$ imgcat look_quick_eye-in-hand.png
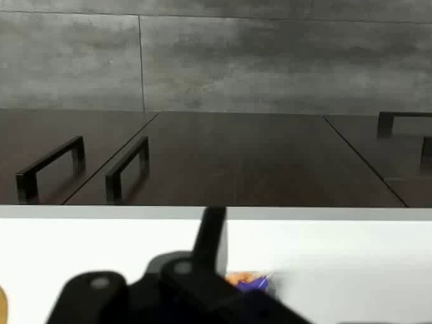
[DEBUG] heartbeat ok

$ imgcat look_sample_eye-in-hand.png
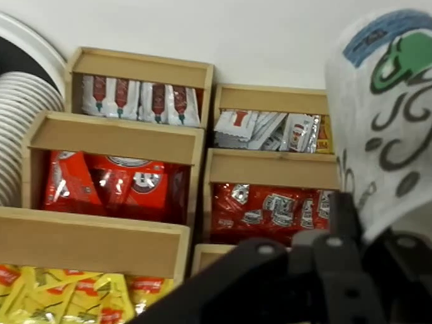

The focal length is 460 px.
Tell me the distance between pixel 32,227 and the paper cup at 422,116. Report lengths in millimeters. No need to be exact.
328 mm.
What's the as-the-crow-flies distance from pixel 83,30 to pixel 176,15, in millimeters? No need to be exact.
115 mm.
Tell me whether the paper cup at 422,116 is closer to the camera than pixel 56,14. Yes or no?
Yes.
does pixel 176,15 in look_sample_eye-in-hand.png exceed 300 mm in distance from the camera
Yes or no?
Yes.
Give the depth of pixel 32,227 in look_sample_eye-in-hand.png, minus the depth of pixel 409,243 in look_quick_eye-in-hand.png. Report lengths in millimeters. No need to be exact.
-102 mm.
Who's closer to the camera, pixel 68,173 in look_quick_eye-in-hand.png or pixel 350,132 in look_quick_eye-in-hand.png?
Pixel 68,173 in look_quick_eye-in-hand.png.
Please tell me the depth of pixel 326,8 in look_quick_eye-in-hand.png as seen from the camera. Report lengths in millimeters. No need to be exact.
1228 mm.
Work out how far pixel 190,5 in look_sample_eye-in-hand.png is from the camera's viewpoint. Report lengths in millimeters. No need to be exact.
540 mm.
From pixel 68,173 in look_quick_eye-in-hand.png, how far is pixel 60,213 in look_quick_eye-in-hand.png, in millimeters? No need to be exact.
196 mm.
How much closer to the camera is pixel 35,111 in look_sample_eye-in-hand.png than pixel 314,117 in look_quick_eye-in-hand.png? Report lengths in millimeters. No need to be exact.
620 mm.
